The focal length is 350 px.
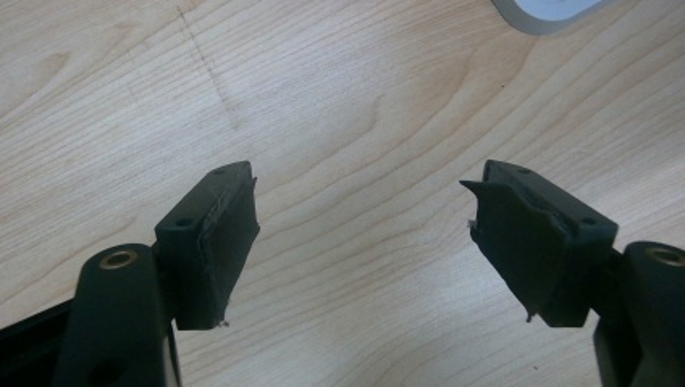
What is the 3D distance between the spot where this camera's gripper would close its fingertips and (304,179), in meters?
0.070

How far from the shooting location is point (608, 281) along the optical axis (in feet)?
0.234

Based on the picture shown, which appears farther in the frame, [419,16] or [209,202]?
[419,16]

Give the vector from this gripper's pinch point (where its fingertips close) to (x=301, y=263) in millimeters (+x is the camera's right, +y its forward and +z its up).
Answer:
(-25, 62, -38)

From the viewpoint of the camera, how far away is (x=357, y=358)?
16.5 cm

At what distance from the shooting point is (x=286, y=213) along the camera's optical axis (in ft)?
0.565

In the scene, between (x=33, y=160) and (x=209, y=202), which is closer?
(x=209, y=202)

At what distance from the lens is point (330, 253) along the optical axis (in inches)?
6.69

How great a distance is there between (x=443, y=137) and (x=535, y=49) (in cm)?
6.8

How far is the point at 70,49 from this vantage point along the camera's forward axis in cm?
18.2

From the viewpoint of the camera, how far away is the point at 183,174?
175mm

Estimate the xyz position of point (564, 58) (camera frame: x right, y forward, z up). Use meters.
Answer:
(0.114, 0.179, 0.070)

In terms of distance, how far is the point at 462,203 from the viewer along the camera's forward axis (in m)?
0.172

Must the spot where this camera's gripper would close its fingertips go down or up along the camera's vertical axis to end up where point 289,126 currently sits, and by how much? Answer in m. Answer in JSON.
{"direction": "up", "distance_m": 0.029}

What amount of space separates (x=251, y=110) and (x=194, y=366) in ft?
0.419

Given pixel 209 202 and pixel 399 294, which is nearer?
pixel 209 202

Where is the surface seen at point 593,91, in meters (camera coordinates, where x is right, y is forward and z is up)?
(0.128, 0.177, 0.052)

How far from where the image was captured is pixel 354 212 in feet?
0.564

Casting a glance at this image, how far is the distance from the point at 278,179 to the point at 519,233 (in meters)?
0.116

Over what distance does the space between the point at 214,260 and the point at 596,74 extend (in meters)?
0.202

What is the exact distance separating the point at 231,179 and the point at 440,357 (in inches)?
5.12

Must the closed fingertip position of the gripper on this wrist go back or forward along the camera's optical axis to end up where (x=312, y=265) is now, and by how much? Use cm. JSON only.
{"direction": "forward", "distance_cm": 6.2}

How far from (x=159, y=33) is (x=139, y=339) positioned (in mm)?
179

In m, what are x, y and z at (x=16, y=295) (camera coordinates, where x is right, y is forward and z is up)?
(-0.159, 0.170, -0.050)

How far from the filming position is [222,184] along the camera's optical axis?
0.094 metres
